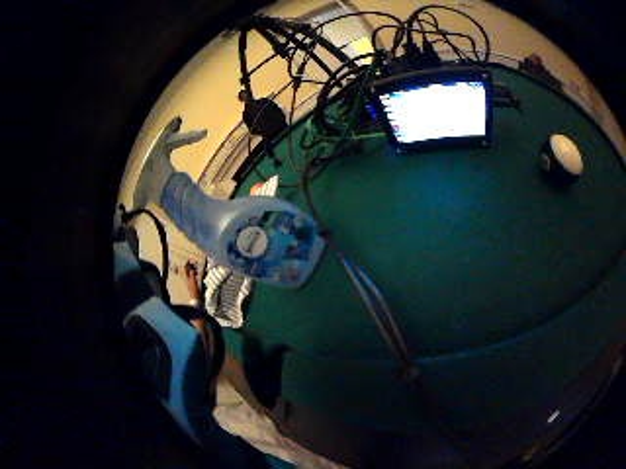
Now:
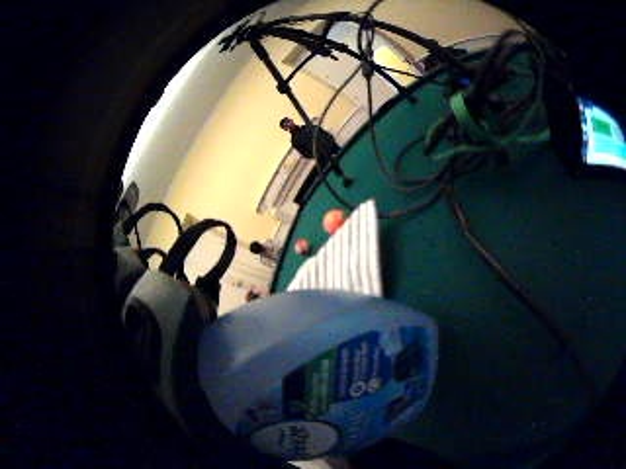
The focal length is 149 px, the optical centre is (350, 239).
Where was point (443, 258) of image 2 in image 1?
[308, 208]
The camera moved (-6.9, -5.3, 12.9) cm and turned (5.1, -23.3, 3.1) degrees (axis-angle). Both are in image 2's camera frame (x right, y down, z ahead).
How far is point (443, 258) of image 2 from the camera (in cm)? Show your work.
Match in image 1: (308, 208)
Lens distortion: too large to triangulate
Depth ~ 14.2 cm
